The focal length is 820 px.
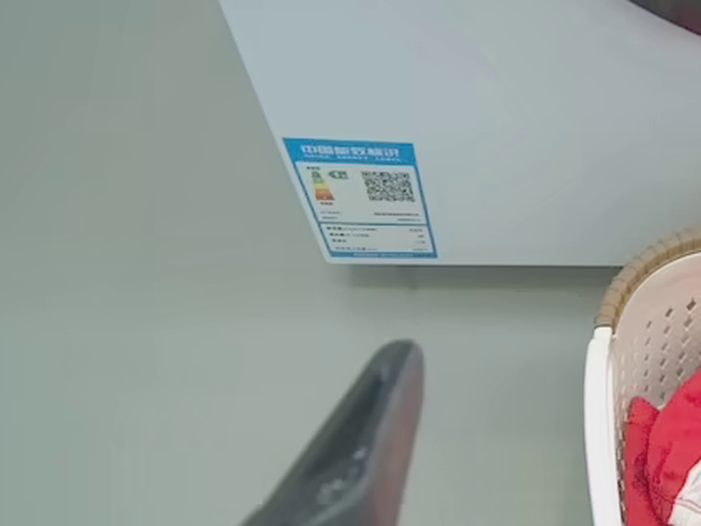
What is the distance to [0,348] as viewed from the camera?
1.868 ft

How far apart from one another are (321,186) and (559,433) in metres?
0.199

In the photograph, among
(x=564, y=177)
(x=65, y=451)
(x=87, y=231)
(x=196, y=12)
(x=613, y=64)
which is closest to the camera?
(x=613, y=64)

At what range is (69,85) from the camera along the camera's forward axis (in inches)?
27.81

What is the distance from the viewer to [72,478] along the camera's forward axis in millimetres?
509

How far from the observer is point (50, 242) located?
2.017ft

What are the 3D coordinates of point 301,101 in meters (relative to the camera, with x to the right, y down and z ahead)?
(-0.021, -0.077, 0.423)

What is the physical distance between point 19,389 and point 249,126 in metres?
0.240

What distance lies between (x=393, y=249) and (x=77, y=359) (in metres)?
0.205

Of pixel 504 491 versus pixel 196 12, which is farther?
pixel 196 12

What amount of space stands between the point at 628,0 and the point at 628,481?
23.4 centimetres

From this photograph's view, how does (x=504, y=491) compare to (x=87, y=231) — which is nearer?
(x=504, y=491)

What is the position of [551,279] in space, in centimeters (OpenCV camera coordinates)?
(13.3, 1.0, 53.9)

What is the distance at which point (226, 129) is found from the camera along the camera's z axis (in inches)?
25.91

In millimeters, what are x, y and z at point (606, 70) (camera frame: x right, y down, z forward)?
(117, -90, 370)

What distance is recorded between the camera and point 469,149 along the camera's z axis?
1.402ft

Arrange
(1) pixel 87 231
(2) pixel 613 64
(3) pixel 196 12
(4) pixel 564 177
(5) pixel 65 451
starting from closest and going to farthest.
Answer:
1. (2) pixel 613 64
2. (4) pixel 564 177
3. (5) pixel 65 451
4. (1) pixel 87 231
5. (3) pixel 196 12

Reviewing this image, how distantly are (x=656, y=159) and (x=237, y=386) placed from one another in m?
0.285

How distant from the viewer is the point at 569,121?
400 mm

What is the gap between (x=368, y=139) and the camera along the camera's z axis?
0.434 metres

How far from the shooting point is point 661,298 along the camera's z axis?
1.265 ft

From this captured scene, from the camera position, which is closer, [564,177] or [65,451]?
[564,177]

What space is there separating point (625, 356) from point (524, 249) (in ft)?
0.418
